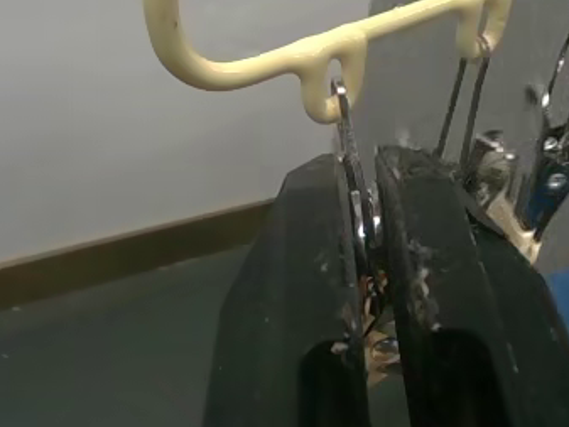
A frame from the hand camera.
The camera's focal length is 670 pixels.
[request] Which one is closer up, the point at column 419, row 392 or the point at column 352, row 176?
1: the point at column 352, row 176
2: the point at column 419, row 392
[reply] 2
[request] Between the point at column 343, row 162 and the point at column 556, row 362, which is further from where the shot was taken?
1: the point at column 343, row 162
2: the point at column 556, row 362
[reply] 1
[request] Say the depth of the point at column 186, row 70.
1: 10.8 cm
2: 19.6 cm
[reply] 1
